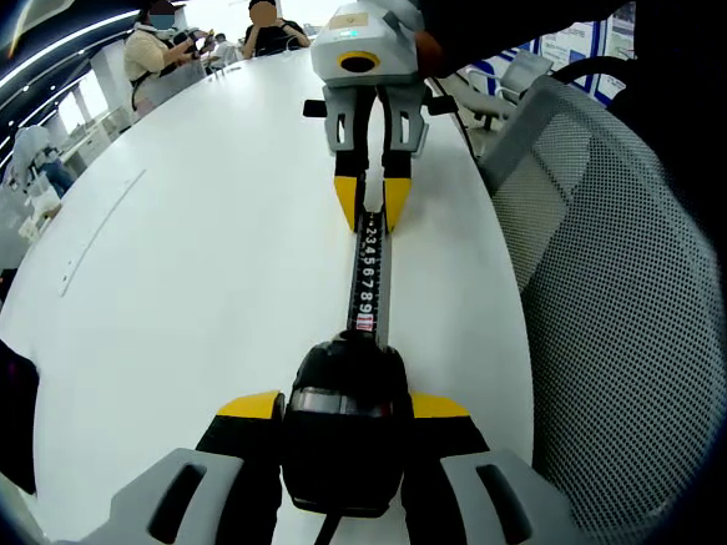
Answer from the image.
Pixel 267,317: more than 35 centimetres from the lens or not?

No

Compare the depth of pixel 294,54 and pixel 514,115. Which is farther?

pixel 294,54

At what distance from the camera does pixel 210,130 appear (cm)? Leave out the unit.

41.5

camera to pixel 457,205 distance pls
In cm, please. Leave out the unit.

25.2

Please estimate how far pixel 267,317 lies from pixel 457,205. In cm, please. Leave out the unit.

20.7

I want to know how far pixel 514,115 is from pixel 294,54. In cm, please. Leave out the unit.

132.5

